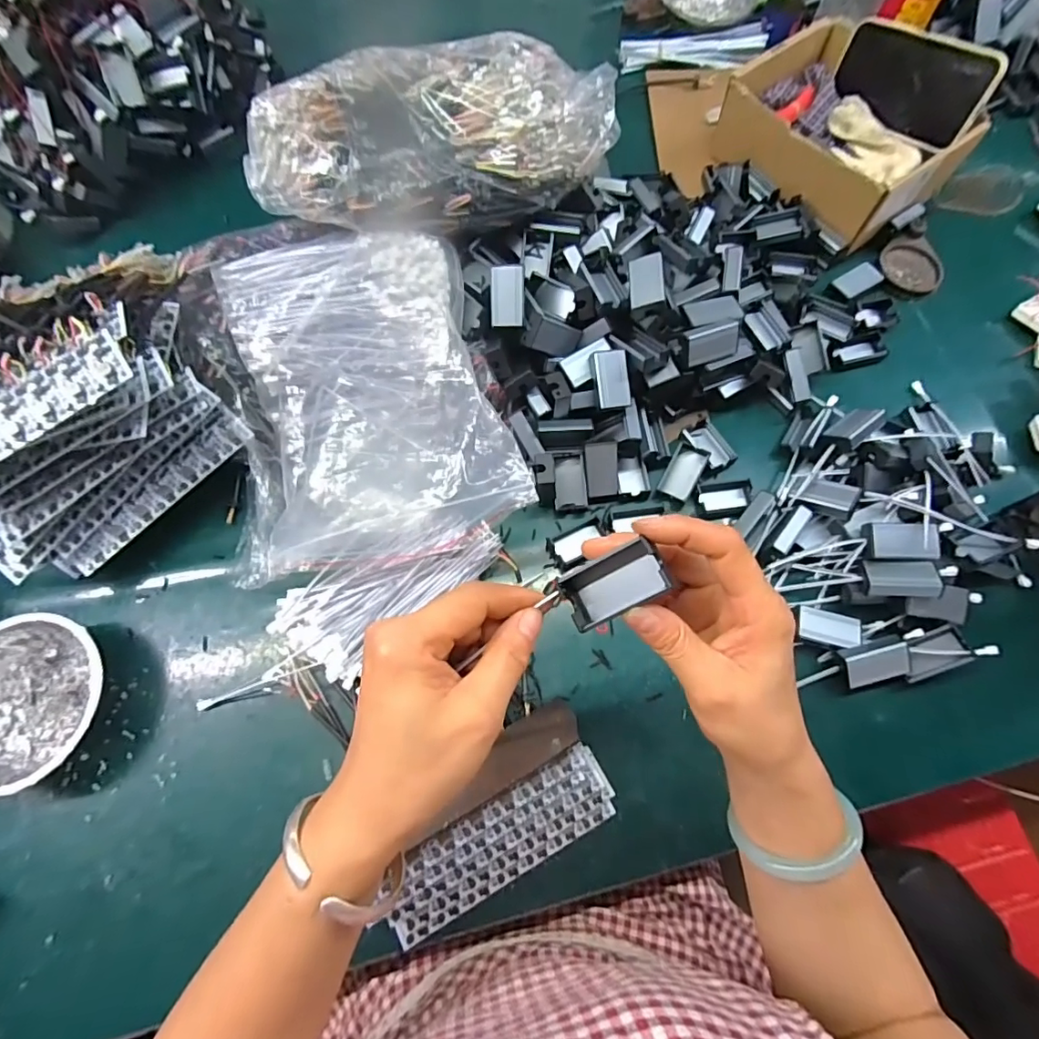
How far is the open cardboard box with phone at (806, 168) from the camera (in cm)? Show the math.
Opposite edges: (645, 74), (1005, 74)
Actual size across the line of sight ≈ 40.7 cm
Size in pixels = 1005 − 645 = 360 px
Focal length ≈ 520 px
Distance from the camera = focal length × actual size ÷ size in pixels = 520 × 40.7 ÷ 360 = 58.8 cm
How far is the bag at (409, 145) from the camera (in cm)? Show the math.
Opposite edges: (244, 160), (616, 114)
Actual size across the line of sight ≈ 34.1 cm
Size in pixels = √((616 − 244)² + (160 − 114)²) = 375 px
Distance from the camera = focal length × actual size ÷ size in pixels = 520 × 34.1 ÷ 375 = 47.3 cm
